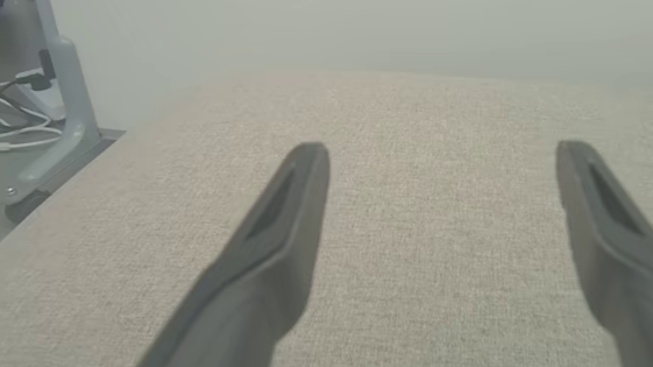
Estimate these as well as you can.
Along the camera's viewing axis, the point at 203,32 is 82.2 centimeters out.
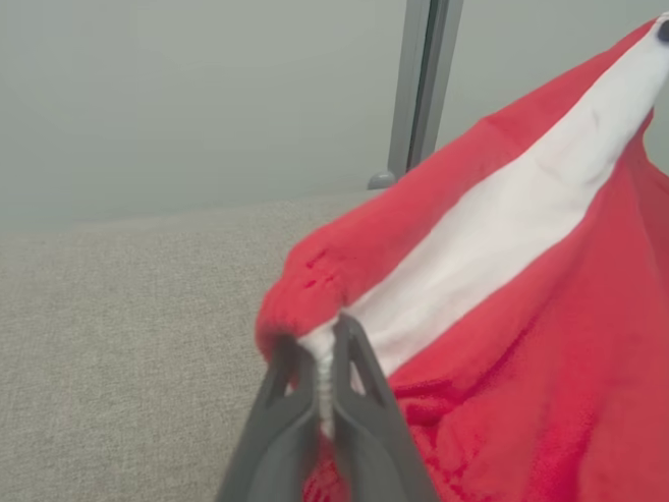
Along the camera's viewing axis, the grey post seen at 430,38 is 58.5 centimeters out.
